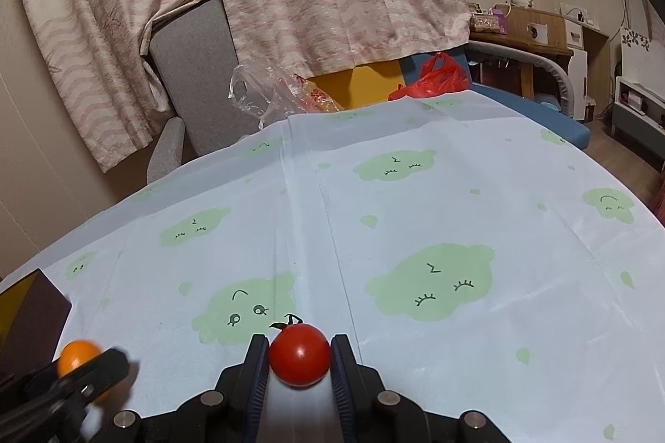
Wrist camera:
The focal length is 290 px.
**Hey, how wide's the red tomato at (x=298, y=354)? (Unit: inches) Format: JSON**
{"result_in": 1.0}

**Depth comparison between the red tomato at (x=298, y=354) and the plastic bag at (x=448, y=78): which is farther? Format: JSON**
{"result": "plastic bag"}

